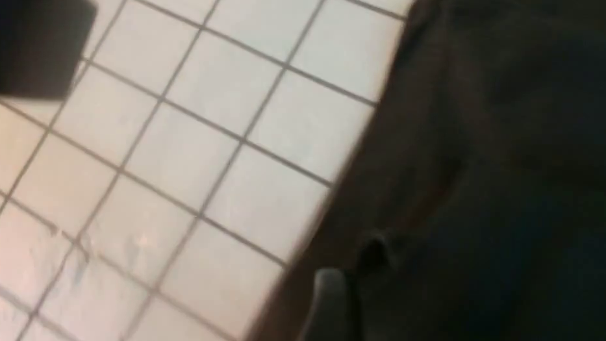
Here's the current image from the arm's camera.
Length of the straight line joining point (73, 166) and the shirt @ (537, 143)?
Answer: 20.1 cm.
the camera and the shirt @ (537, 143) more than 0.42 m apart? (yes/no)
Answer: No.
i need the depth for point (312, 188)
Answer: 24.1 cm.
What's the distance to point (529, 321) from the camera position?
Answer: 20.6 cm.
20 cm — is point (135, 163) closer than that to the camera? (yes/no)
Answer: No.
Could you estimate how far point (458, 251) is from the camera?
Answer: 21.0 cm.
